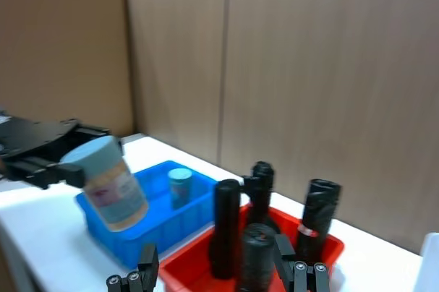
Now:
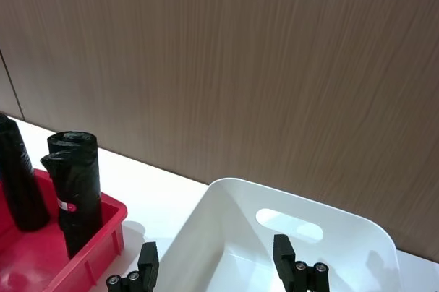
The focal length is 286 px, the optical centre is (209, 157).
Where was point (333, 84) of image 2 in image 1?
out of view
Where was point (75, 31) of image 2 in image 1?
[292, 108]
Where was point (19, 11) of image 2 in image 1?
[249, 93]
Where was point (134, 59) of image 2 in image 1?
[340, 131]
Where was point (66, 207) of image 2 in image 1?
[309, 233]
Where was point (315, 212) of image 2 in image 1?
out of view
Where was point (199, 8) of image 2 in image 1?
[415, 99]
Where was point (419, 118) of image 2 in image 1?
out of view
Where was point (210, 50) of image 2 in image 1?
[419, 129]
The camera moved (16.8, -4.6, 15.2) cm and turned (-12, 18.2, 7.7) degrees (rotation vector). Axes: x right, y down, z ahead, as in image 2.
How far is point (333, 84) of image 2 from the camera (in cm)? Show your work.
In image 1: out of view, so can't triangulate
Depth ≈ 33.0 cm
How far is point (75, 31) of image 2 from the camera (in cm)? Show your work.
In image 1: (292, 108)
Lens distortion: small
Without the rotation = (292, 108) rotated by (12, -18.2, -7.7) degrees = (189, 41)
Shift in x = 189 - 75 = 114 px
Pixels from centre = 189 - 209 = -20 px
Depth = (focal length * move right - pixels from centre * move ahead) / shift = (286 * 16.8 - (-20) * 15.2) / 114 = (4804.8 - (-304)) / 114 = 5108.8 / 114 = 44.8 cm
